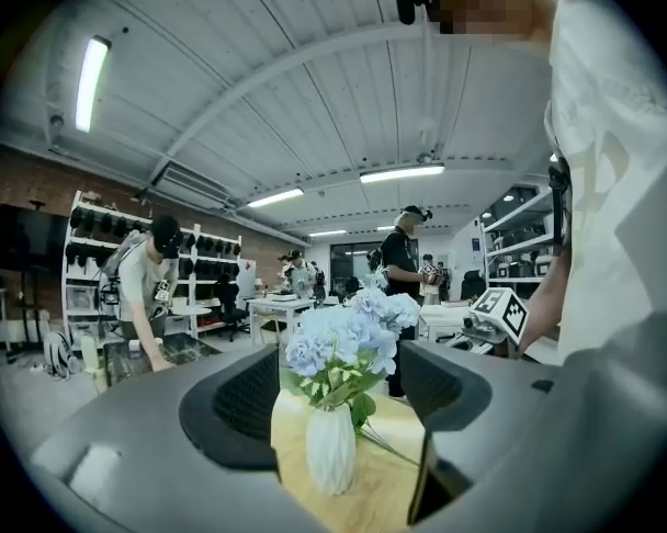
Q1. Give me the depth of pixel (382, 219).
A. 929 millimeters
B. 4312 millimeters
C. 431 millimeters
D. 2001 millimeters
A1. B.

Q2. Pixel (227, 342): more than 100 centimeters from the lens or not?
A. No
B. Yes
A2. B.

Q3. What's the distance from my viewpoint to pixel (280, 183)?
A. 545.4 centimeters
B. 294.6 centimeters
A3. B.

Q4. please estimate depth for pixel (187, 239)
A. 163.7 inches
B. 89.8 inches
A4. B.

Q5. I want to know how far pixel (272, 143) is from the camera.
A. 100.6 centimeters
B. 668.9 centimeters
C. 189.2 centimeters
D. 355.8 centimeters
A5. C.

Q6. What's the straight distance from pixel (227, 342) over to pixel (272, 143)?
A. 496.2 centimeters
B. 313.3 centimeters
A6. B.

